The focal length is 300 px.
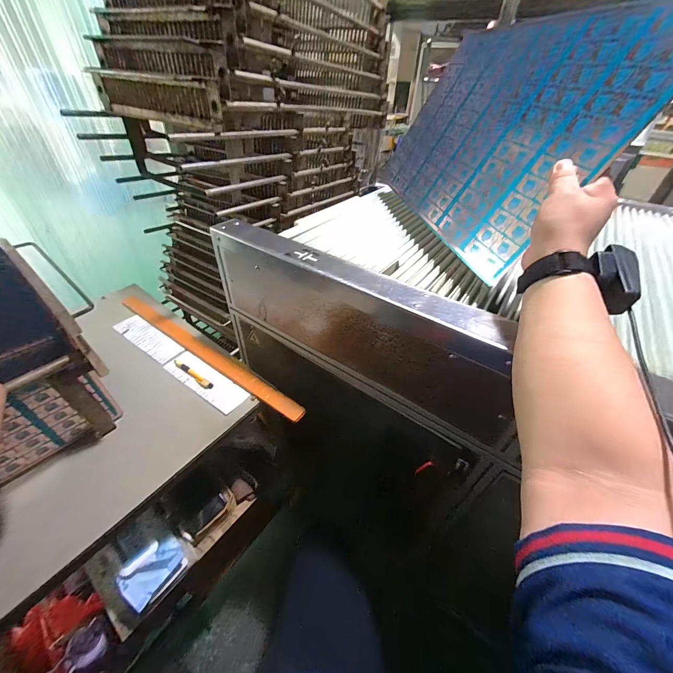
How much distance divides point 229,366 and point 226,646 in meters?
0.99

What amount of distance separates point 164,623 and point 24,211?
1472 millimetres

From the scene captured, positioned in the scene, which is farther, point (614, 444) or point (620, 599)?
point (614, 444)

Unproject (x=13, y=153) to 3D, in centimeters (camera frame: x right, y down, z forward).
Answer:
(-116.1, -65.7, 107.0)

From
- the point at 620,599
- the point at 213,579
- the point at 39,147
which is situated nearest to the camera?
the point at 620,599

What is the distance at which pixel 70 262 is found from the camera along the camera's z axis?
1350 millimetres

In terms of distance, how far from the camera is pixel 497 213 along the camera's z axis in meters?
0.41

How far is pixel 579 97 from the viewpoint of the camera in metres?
0.35

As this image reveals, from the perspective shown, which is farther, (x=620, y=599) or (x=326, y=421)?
(x=326, y=421)

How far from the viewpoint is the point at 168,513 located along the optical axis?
0.63 metres

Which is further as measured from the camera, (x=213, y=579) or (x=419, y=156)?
(x=213, y=579)

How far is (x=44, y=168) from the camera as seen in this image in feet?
3.82

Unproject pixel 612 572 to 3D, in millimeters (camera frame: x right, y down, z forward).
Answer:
(159, 136, 171)

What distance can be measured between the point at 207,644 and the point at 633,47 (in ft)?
5.24

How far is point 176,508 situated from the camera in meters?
0.64

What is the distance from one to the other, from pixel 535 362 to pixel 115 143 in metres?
1.91

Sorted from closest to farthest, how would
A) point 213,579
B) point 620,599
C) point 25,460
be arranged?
point 620,599
point 25,460
point 213,579

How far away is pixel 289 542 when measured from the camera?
3.765ft

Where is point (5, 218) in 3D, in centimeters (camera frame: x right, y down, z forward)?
(-121.2, -43.1, 109.1)

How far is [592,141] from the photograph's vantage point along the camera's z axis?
0.33m

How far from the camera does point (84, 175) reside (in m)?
1.29

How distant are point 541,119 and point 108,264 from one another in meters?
1.79

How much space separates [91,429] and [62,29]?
1.42 meters
